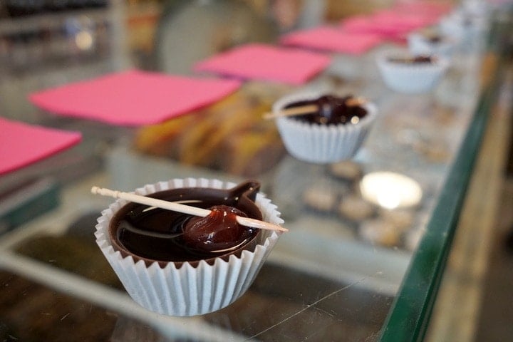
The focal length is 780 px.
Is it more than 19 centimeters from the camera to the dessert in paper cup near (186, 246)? Yes
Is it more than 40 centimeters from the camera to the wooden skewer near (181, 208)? No
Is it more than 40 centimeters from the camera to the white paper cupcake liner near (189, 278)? No
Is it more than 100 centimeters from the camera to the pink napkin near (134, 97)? No
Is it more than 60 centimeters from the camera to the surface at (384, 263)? No
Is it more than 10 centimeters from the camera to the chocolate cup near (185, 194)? Yes
